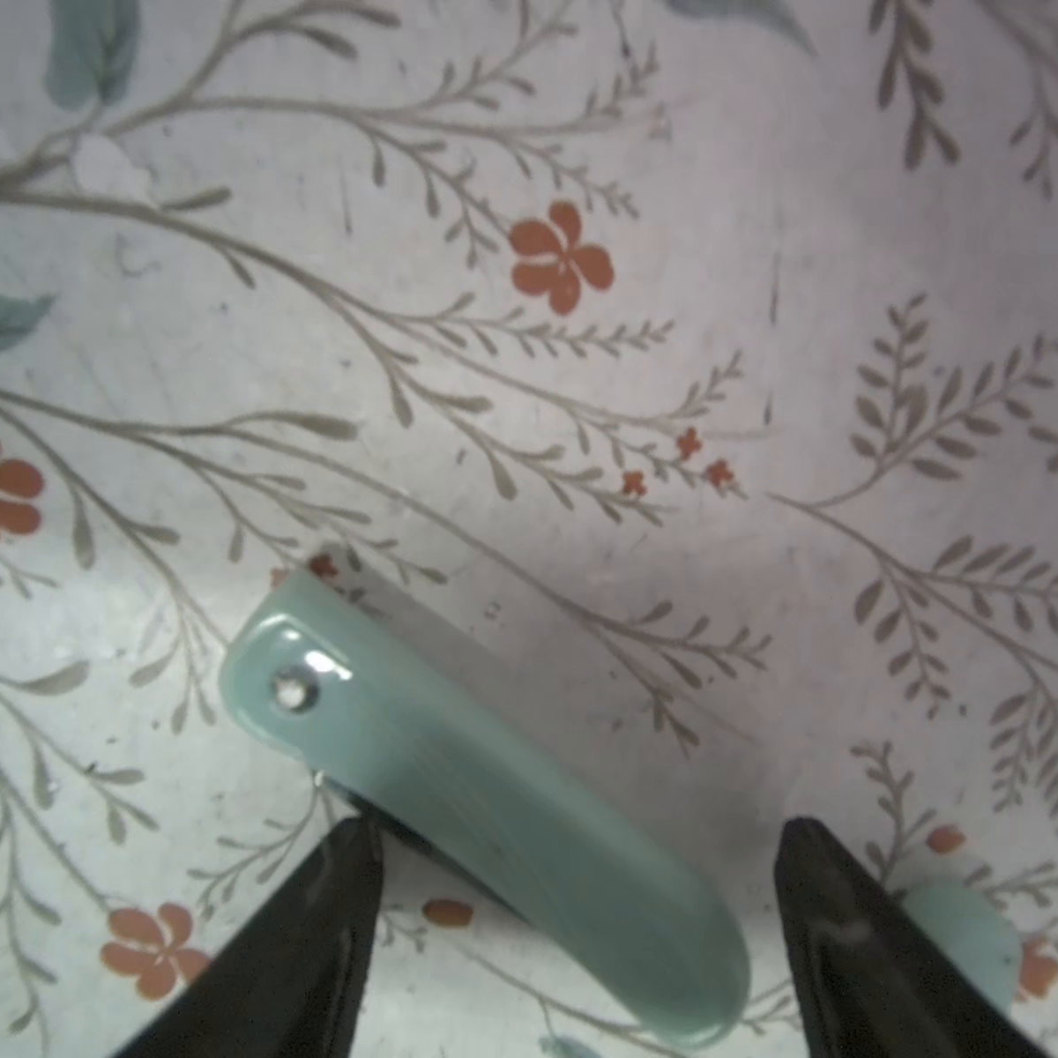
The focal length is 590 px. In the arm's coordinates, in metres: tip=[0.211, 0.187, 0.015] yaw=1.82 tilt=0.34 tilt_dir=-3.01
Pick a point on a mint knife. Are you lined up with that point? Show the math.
Mint knife: pixel (472, 808)
Where the gripper would land: (582, 856)
Gap right in the picture: about -0.017 m
Gap up in the picture: about 0.011 m
Picture right, in the arm's axes = (cos(yaw), sin(yaw)) = (cos(1.82), sin(1.82)) = (-0.247, 0.969)
Picture up, in the arm's axes = (-sin(yaw), cos(yaw)) = (-0.969, -0.247)
Move = gap right * picture right + gap up * picture up = -0.017 * (-0.247, 0.969) + 0.011 * (-0.969, -0.247) = (-0.006, -0.019) m
Target = tip + move = (0.211, 0.187) + (-0.006, -0.019) = (0.205, 0.168) m
Length of the move = sqrt((-0.006)^2 + (-0.019)^2) = 0.01992 m
Lined up (within 0.02 m)? 0.01992 < 0.02, so yes
